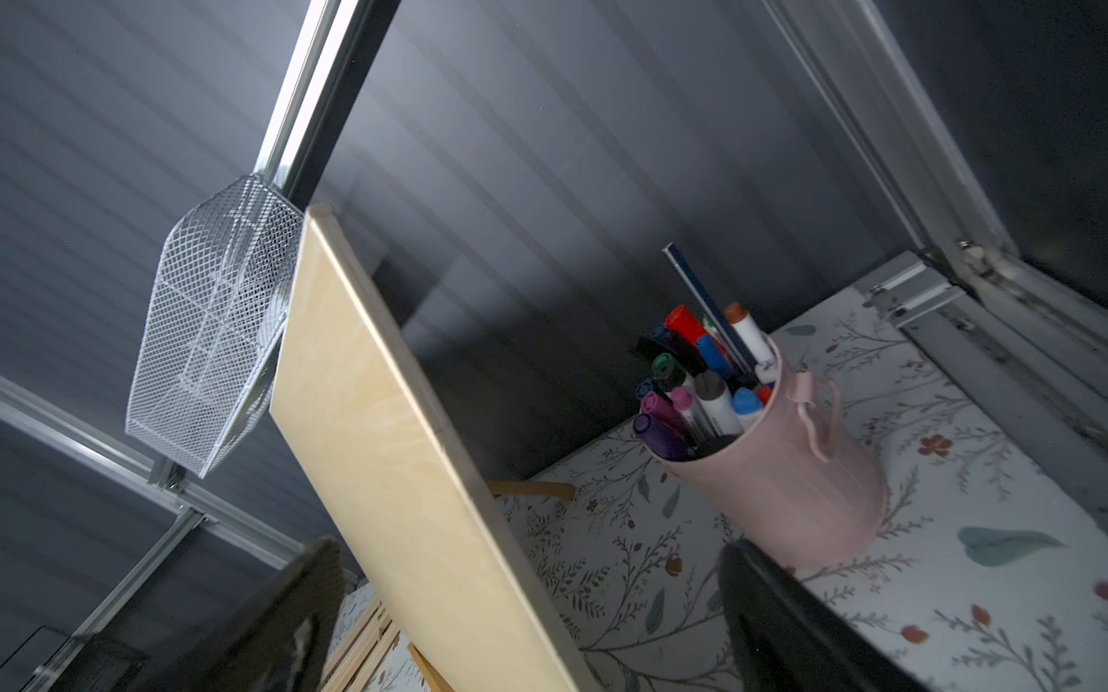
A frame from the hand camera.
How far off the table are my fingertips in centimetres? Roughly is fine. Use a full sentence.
To bring its tips level with the table, the hand must descend 21 cm.
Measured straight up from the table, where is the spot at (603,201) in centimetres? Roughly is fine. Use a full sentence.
The spot at (603,201) is 19 cm above the table.
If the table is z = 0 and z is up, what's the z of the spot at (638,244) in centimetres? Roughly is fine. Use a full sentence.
Relative to the table, the height of the spot at (638,244) is 14 cm.
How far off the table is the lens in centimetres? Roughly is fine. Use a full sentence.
The lens's height over the table is 27 cm.
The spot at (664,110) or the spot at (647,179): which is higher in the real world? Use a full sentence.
Of the spot at (664,110) and the spot at (647,179), the spot at (664,110) is higher.
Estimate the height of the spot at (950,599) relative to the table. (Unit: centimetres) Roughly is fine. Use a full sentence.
Measured up from the table, the spot at (950,599) is at 0 cm.
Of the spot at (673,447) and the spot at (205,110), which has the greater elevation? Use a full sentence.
The one that's higher is the spot at (205,110).
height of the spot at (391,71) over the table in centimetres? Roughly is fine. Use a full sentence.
Relative to the table, the height of the spot at (391,71) is 39 cm.
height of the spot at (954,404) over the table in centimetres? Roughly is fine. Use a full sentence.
The spot at (954,404) is 0 cm above the table.
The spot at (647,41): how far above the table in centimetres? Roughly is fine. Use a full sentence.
The spot at (647,41) is 25 cm above the table.
